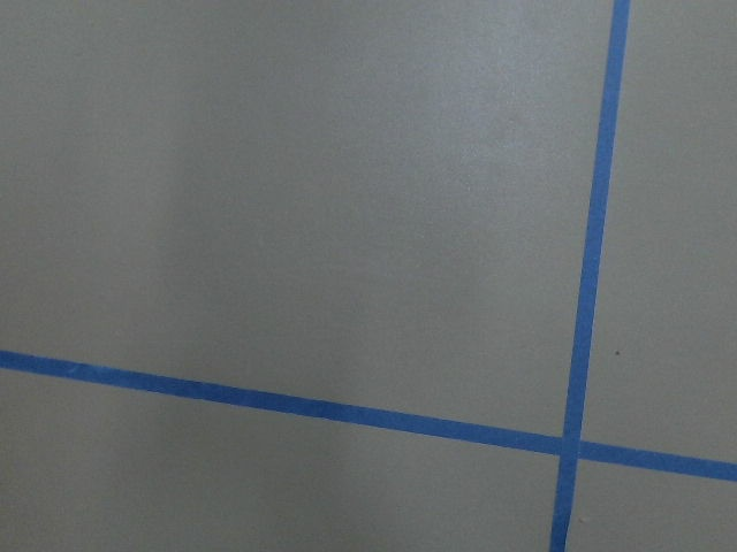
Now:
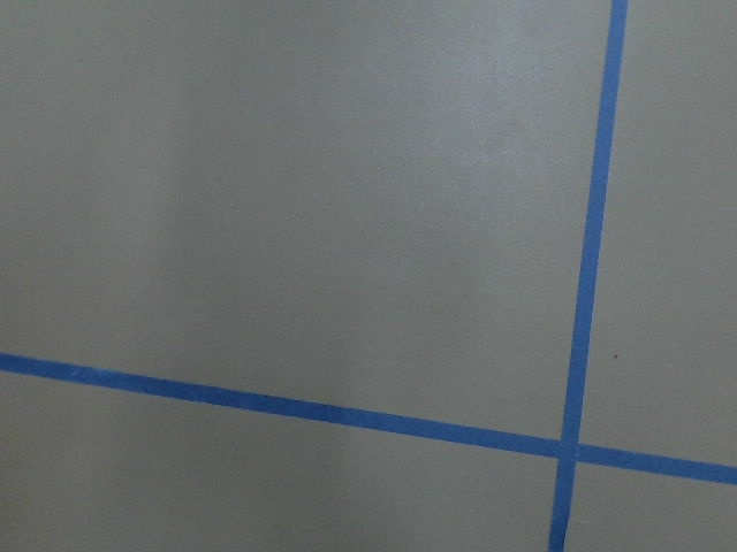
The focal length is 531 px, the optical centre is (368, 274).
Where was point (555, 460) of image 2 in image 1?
[557, 457]
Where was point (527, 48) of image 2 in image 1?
[529, 41]
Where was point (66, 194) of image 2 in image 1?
[63, 191]
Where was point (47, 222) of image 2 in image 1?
[45, 218]
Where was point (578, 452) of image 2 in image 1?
[580, 449]
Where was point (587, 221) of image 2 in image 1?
[590, 216]
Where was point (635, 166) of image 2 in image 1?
[638, 160]
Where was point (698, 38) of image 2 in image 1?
[702, 30]
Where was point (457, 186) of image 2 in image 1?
[458, 181]
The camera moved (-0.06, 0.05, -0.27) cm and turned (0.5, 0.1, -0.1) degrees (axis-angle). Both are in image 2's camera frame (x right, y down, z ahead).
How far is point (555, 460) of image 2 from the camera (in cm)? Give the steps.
Match in image 1: (557, 457)
Lens distortion: small
Without the rotation = (557, 457) rotated by (-0.5, -0.1, 0.1) degrees = (556, 462)
Shift in y = 462 − 460 = 2 px, too small to triangulate
Depth by eye ≈ 30.3 cm
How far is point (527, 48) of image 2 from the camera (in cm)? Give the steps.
Match in image 1: (529, 41)
Lens distortion: small
Without the rotation = (529, 41) rotated by (-0.5, -0.1, 0.1) degrees = (528, 47)
Shift in x = 528 − 527 = 1 px, too small to triangulate
Depth by eye ≈ 33.1 cm
